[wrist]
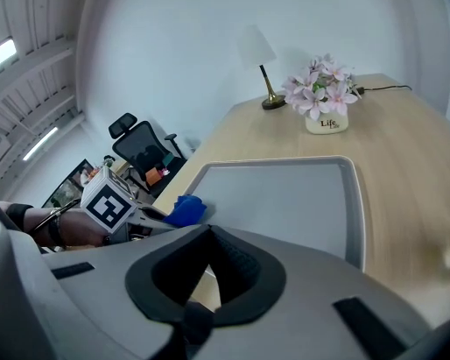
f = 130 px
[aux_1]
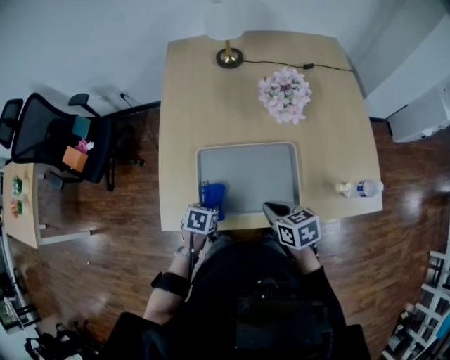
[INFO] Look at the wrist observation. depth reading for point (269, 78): 0.657 m
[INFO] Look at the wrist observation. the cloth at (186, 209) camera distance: 0.281 m
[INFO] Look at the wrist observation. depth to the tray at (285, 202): 0.240 m
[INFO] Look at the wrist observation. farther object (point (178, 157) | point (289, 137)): point (178, 157)
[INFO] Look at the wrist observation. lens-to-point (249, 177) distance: 0.323 m
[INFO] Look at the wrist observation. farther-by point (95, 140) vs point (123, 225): 2.175 m
